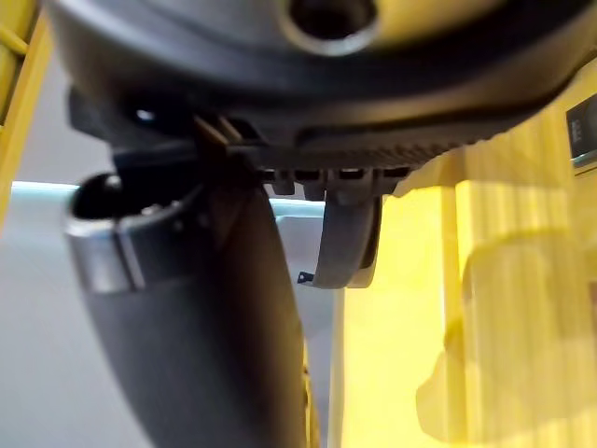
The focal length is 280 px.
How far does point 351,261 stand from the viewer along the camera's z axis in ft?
0.433

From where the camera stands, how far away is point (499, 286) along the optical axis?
0.108 metres

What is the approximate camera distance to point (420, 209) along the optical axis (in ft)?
0.424

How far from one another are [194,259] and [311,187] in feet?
0.147

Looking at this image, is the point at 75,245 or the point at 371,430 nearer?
the point at 75,245

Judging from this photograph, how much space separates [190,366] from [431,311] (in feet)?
0.340

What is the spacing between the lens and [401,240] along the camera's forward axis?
0.447ft

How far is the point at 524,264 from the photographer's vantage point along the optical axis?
10.8 centimetres

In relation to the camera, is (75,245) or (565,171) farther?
(565,171)

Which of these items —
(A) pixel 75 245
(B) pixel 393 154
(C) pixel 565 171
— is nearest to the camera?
(A) pixel 75 245

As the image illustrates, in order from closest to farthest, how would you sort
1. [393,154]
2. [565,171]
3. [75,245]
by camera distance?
[75,245] → [393,154] → [565,171]

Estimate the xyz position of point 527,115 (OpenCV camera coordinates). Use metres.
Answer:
(0.048, -0.024, 0.060)

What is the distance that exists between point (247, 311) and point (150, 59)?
0.046m

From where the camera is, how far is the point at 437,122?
0.052m

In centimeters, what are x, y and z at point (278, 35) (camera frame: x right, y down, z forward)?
(-0.4, -2.8, 4.1)

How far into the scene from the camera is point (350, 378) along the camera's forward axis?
152 mm

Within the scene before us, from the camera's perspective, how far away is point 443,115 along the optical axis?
0.166ft

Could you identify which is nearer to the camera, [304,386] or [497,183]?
[304,386]

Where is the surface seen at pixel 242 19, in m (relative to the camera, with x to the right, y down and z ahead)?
(-0.009, -0.030, 0.040)

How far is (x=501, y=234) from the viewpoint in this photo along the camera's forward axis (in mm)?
117

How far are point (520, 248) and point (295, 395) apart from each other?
0.334 ft

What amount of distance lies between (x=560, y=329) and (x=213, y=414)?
0.381ft
